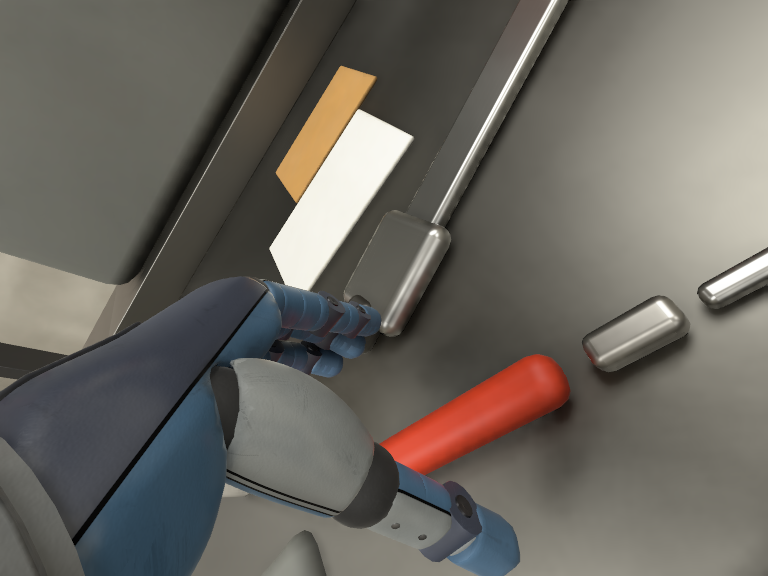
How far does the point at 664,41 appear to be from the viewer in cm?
16.2

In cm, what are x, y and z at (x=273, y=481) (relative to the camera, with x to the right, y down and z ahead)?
(-2.1, 3.7, 7.5)

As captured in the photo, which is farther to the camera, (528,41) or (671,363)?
(528,41)

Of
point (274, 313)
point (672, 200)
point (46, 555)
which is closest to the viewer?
point (46, 555)

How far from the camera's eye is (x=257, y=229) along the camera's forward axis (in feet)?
1.377

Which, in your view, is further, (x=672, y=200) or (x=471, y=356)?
(x=471, y=356)

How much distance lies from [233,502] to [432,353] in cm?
19.1

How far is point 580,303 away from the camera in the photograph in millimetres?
150

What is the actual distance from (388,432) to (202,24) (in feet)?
1.489

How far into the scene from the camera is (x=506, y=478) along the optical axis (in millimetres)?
147

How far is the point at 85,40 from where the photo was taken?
38.2 cm

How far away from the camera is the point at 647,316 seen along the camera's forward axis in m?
0.121

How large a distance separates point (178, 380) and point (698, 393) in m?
0.138

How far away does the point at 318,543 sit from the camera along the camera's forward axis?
0.666ft

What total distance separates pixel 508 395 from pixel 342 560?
0.123m

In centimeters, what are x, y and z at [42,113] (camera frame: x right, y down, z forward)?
(-34.5, -17.6, 39.7)

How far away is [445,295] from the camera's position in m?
0.199

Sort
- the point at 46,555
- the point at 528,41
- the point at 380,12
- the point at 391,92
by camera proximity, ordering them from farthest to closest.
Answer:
1. the point at 380,12
2. the point at 391,92
3. the point at 528,41
4. the point at 46,555

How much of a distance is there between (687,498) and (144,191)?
548 millimetres

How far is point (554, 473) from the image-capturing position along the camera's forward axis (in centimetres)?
13.6

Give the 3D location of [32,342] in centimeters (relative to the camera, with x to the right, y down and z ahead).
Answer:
(-248.4, 38.5, 277.3)

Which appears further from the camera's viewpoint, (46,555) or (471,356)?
(471,356)

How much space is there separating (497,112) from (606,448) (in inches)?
6.41
